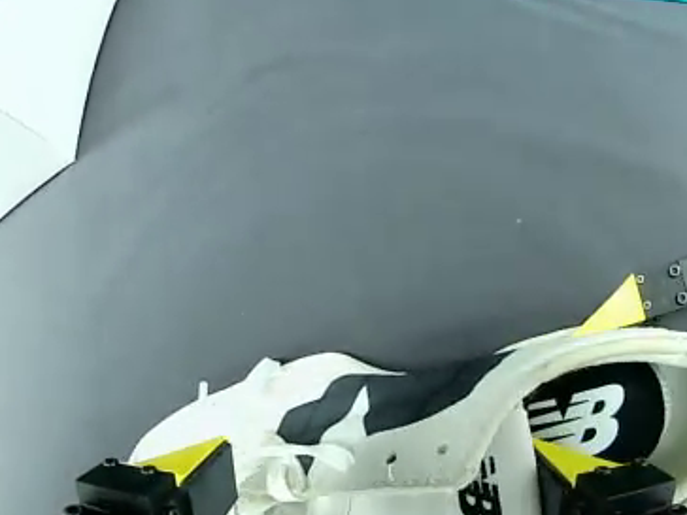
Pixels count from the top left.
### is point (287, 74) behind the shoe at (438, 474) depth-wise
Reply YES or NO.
YES

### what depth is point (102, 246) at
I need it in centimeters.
26.4

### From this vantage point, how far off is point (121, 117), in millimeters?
302

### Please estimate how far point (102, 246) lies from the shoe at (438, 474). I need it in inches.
11.1

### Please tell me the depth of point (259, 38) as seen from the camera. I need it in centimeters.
28.6

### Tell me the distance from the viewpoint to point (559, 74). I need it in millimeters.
219

